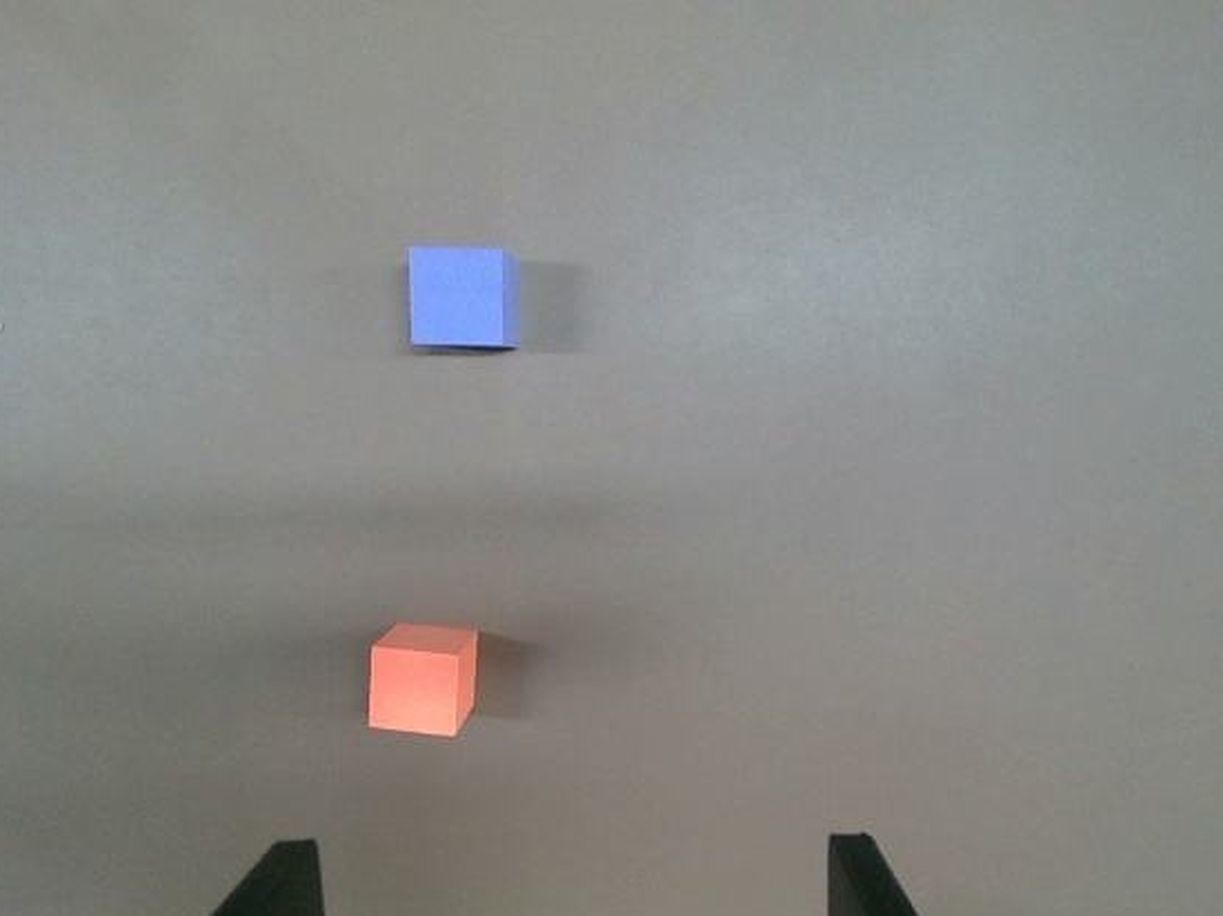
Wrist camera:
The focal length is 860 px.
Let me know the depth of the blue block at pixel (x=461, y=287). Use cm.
about 54.5 centimeters

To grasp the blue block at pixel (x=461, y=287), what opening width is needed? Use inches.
about 2.7 inches

